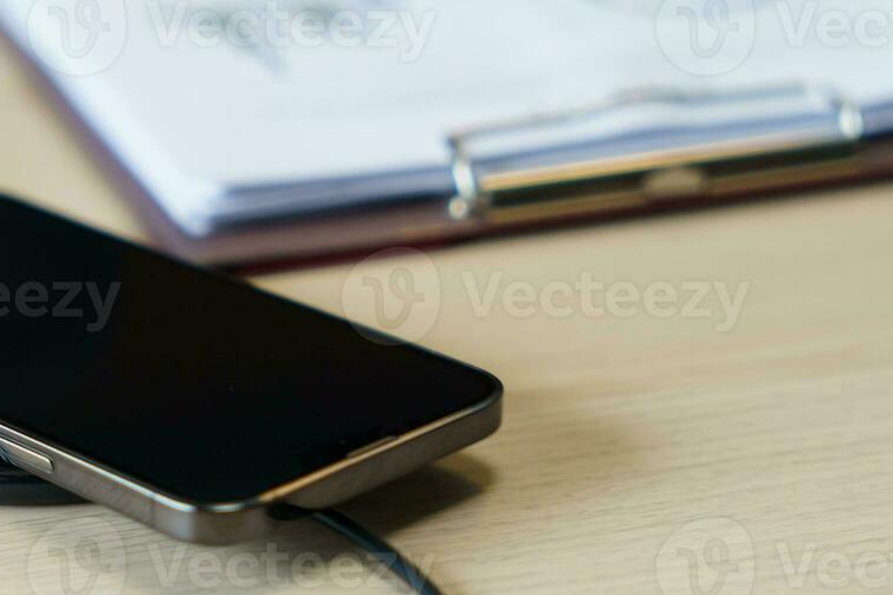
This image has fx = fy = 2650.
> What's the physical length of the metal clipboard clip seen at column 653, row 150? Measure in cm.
Approximately 10.1 cm.
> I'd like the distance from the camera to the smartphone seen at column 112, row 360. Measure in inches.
Its depth is about 20.9 in.
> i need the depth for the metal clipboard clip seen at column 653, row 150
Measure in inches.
That's 25.5 in.
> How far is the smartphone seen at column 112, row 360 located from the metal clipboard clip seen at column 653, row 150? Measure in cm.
It's about 18.2 cm.
